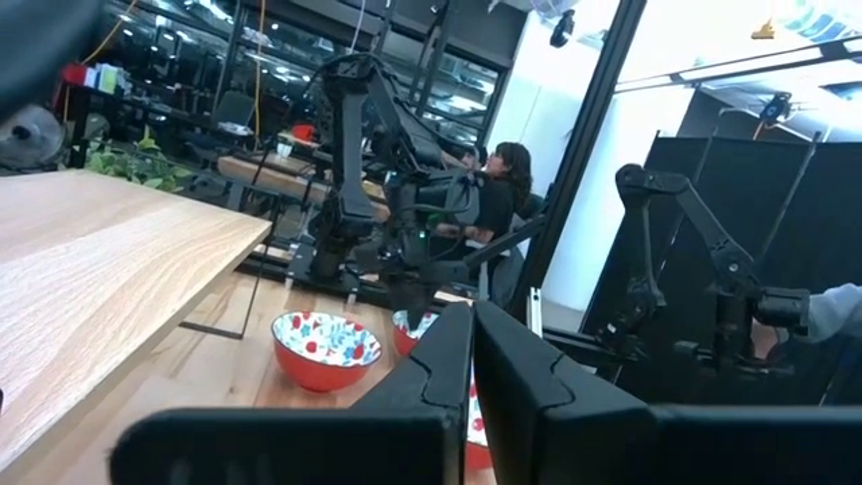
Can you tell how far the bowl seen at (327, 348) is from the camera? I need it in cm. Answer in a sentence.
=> The distance between the lens and the bowl seen at (327, 348) is 51.7 cm.
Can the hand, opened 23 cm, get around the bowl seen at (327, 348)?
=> yep
